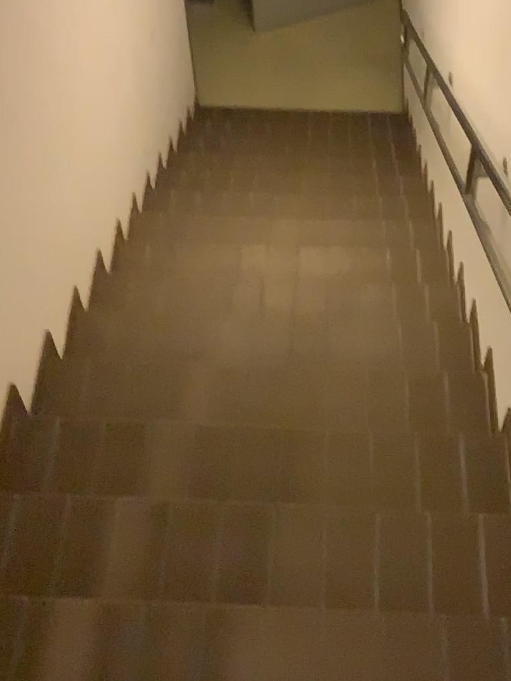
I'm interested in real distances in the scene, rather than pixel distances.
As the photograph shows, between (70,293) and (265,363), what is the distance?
627 millimetres

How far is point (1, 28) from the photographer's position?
2343 millimetres

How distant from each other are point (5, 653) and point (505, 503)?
3.59 feet

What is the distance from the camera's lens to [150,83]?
4226 millimetres

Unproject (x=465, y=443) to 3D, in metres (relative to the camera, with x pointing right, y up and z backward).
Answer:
(0.51, -0.25, -2.58)

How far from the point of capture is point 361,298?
336 cm

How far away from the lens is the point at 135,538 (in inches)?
87.2

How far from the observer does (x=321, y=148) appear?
16.1 ft

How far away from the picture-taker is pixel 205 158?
15.7 feet

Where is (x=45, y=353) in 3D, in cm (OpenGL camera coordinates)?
(-55, -3, -286)

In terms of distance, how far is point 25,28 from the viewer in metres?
2.53

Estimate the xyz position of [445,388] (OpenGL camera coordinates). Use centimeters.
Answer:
(51, -13, -283)

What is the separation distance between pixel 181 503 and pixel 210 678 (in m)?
0.53

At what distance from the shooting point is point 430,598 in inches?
79.7

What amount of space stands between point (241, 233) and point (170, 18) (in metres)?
1.32

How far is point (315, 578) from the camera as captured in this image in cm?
210
